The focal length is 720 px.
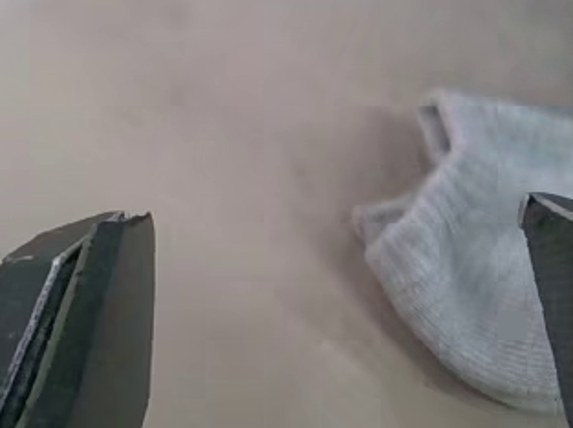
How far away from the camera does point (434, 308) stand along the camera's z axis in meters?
0.154

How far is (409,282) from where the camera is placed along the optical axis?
6.20 inches

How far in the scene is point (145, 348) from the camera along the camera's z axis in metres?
0.089

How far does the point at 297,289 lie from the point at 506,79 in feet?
0.399

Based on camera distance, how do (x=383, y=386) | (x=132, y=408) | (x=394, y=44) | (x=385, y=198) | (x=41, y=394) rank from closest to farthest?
(x=41, y=394), (x=132, y=408), (x=383, y=386), (x=385, y=198), (x=394, y=44)

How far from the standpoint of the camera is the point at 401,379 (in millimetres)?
149

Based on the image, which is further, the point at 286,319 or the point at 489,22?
the point at 489,22

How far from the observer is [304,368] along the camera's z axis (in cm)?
14.4

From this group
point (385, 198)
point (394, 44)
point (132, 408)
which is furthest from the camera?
point (394, 44)

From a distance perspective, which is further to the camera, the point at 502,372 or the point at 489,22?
the point at 489,22

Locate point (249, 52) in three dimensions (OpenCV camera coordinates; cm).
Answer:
(-1.1, -4.7, 20.8)

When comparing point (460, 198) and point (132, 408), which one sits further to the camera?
point (460, 198)

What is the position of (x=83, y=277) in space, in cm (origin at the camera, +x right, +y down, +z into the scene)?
(-2.0, 0.6, 7.0)

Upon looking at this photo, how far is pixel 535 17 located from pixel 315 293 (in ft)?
0.563

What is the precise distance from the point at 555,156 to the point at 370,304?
0.209 ft

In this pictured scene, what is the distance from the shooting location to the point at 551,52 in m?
0.257

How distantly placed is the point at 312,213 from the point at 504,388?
58 millimetres

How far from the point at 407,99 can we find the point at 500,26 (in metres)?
0.070

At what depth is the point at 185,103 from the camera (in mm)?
186

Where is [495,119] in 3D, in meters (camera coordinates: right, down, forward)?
(0.051, -0.023, 0.176)

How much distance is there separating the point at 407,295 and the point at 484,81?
10.4 cm

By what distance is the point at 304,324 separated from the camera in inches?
5.93

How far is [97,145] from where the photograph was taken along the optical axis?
16.7 cm
